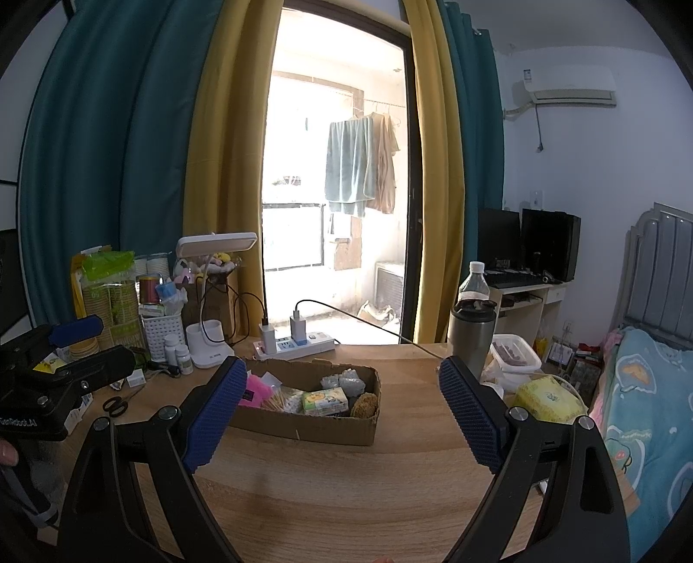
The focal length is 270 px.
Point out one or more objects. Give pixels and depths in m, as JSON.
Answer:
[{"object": "yellow tissue pack", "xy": [548, 400], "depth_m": 0.309}, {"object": "shallow cardboard box", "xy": [312, 426], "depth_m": 0.332}, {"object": "pink sponge", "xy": [255, 389], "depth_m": 0.374}, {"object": "small yellow-green tissue pack", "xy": [325, 400], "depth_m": 0.367}, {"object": "steel tumbler", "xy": [472, 335], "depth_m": 0.415}, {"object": "brown sponge", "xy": [366, 403], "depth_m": 0.335}]

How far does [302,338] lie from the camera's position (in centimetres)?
62.8

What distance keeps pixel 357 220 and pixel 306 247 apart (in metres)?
0.538

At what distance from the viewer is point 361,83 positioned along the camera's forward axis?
1.709m

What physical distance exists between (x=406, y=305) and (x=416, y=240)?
1.211 ft

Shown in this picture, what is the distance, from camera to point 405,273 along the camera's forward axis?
56.03 inches

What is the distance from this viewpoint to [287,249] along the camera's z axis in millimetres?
2277

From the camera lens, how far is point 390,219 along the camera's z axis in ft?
6.297

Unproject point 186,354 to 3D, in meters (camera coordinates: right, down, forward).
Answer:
(-0.330, 0.149, 0.483)

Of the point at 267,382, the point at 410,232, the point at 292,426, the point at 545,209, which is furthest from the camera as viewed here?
the point at 545,209

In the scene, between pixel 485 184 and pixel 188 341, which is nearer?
pixel 188 341

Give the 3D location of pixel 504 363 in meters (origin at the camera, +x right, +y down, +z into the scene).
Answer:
(0.341, 0.167, 0.468)

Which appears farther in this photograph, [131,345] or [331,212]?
[331,212]

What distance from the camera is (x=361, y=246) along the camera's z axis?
215.7cm

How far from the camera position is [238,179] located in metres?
0.674

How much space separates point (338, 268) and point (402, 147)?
3.742 feet

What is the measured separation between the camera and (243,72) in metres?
0.567

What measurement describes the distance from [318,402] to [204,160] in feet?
2.198
